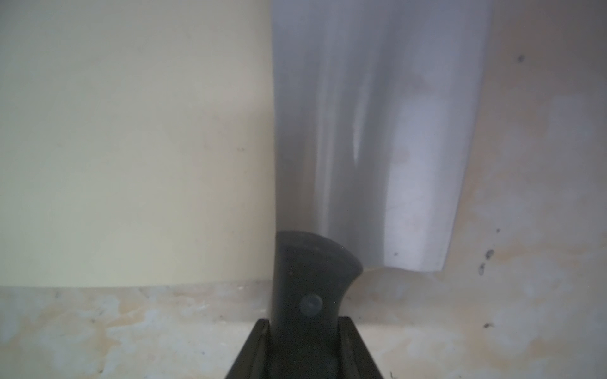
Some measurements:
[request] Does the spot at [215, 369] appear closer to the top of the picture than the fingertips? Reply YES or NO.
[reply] NO
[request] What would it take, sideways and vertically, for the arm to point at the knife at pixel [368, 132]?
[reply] 0.024 metres right, then 0.072 metres up
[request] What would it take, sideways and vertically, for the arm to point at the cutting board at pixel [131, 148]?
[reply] 0.060 metres left, then 0.068 metres up
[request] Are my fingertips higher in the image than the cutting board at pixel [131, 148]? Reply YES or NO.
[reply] NO
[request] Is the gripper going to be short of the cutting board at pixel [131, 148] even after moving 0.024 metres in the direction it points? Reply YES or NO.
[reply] NO
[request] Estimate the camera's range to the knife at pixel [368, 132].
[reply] Approx. 0.077 metres
